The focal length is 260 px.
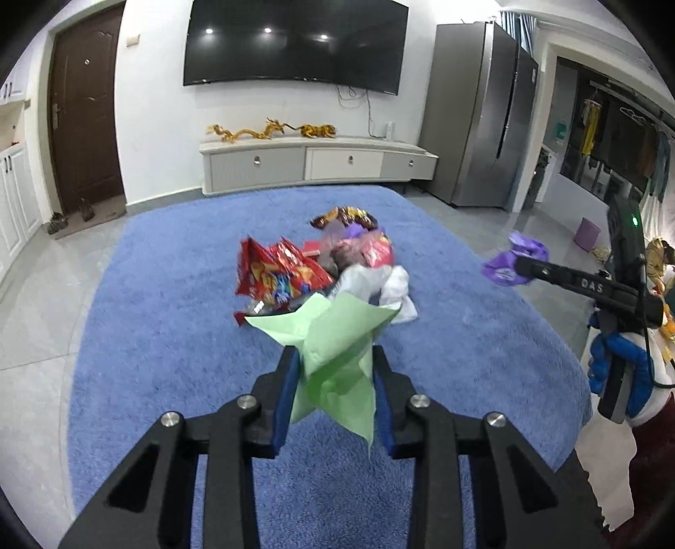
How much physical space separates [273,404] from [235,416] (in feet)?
0.042

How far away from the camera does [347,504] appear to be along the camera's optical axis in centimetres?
13.0

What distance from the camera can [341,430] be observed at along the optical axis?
17.5 centimetres

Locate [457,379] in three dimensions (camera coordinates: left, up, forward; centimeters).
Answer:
(-11.7, -8.9, 21.3)

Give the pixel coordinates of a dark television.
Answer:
[295,40]

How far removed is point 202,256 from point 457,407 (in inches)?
13.67

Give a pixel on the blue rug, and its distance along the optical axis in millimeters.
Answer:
[168, 317], 235 millimeters

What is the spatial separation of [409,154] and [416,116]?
51.1cm

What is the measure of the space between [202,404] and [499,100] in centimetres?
245.0

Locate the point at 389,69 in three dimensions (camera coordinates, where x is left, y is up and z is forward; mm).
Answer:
(-424, 1654, 1446)

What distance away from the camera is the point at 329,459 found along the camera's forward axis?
0.515 feet

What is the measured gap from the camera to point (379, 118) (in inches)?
70.13

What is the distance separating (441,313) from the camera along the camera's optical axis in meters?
0.281

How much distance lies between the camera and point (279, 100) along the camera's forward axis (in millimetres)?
1389

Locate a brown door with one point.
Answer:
(85, 110)

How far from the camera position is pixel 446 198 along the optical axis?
2.000 m

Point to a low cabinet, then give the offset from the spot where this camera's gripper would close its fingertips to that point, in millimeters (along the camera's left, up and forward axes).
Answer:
[317, 162], offset (110, 826, 1419)

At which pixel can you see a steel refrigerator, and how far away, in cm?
(481, 113), 140.8 cm

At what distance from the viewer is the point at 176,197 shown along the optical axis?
147.1 centimetres

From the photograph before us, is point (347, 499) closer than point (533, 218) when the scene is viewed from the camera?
Yes

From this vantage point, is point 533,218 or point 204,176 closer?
point 204,176

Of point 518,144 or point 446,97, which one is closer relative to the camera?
point 446,97
